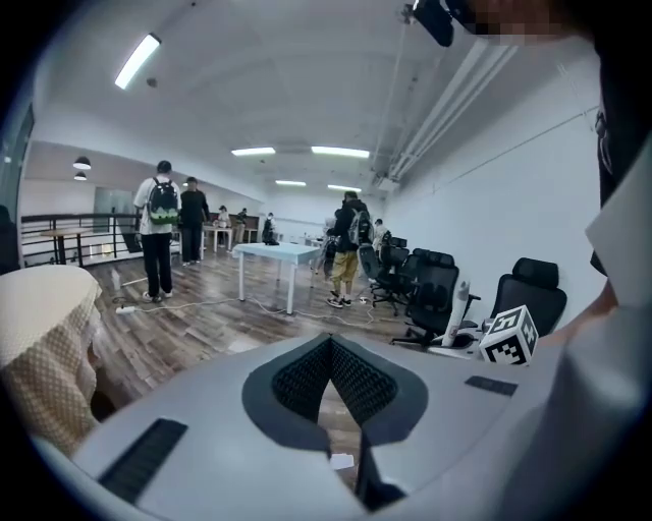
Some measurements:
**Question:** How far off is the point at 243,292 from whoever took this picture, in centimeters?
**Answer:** ~187.3 cm

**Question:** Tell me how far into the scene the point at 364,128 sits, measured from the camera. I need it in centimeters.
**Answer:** ~276.1 cm

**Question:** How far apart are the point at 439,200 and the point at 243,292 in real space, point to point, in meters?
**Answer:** ~3.338 m

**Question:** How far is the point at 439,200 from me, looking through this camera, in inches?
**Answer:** ~85.8 in

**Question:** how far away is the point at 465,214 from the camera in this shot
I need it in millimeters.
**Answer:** ~1537 mm

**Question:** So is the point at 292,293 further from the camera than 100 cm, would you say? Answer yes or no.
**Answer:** Yes

